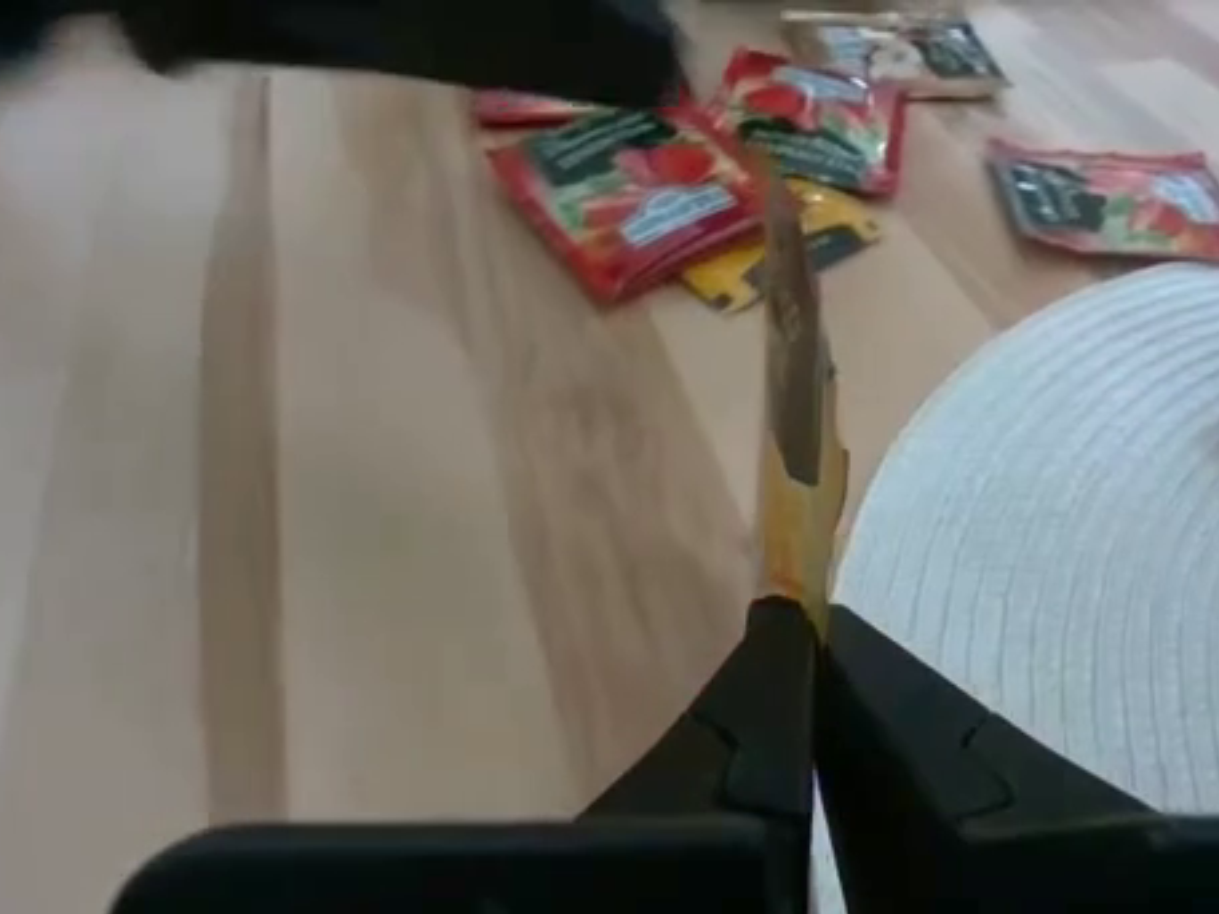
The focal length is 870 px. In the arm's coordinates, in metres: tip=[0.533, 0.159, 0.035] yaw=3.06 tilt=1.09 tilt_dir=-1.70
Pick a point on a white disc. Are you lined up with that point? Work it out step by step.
White disc: at (1100, 562)
Where the gripper would land if it went straight down: (766, 772)
Offset right in the picture ≈ 0.068 m
Offset up in the picture ≈ 0.046 m
Picture right, in the arm's axes = (cos(yaw), sin(yaw)) = (cos(3.06), sin(3.06)) = (-0.997, 0.082)
Picture up, in the arm's axes = (-sin(yaw), cos(yaw)) = (-0.082, -0.997)
Move = offset right × picture right + offset up × picture up = 0.068 × (-0.997, 0.082) + 0.046 × (-0.082, -0.997) = (-0.072, -0.040) m
New position = tip + move = (0.533, 0.159) + (-0.072, -0.040) = (0.461, 0.119) m
Distance to move = √((-0.072)² + (-0.040)²) = 0.082 m
Lined up (within 0.02 m)? 0.082 ≥ 0.02, so no
